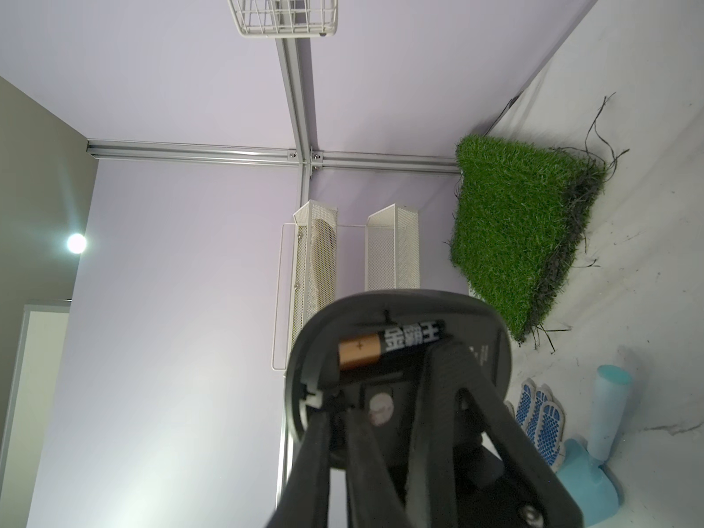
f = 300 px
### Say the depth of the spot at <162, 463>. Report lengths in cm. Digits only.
64

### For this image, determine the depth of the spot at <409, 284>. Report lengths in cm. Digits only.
58

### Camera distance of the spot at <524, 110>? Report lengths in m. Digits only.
0.50

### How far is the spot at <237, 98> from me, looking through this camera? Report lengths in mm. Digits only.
564

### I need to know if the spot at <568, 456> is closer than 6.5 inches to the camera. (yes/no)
no

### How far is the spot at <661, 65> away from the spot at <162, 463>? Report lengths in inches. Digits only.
39

